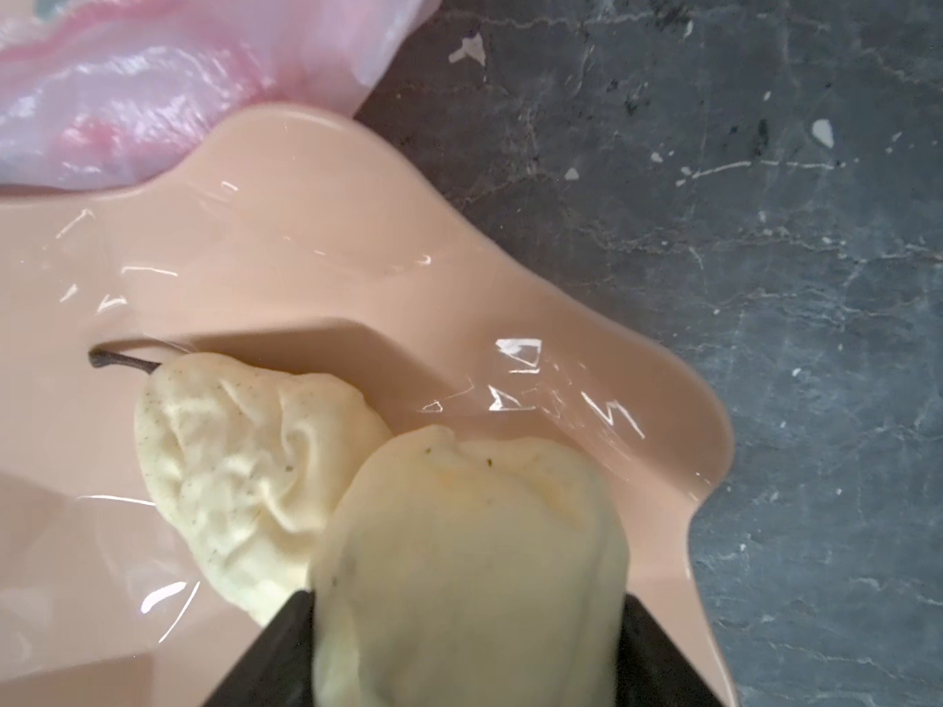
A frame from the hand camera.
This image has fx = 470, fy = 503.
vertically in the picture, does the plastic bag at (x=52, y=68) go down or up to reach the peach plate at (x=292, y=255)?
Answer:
down
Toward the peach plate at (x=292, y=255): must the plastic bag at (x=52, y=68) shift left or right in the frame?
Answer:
right
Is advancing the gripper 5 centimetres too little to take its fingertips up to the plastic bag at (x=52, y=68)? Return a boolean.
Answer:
False
